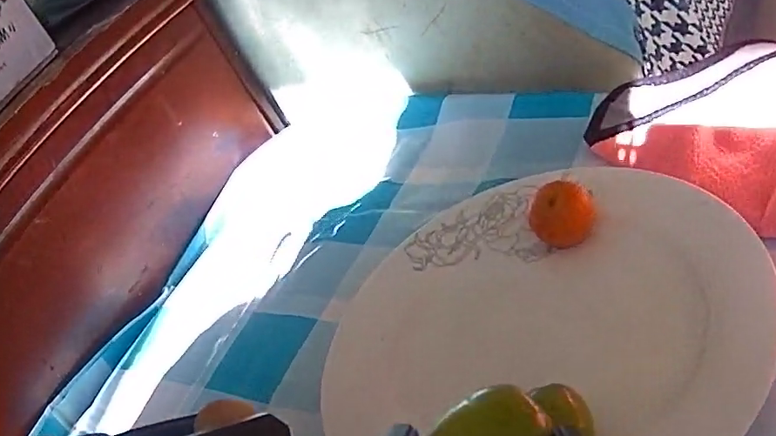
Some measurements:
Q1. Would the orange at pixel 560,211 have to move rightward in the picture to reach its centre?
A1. no

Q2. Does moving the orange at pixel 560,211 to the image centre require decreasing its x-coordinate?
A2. yes

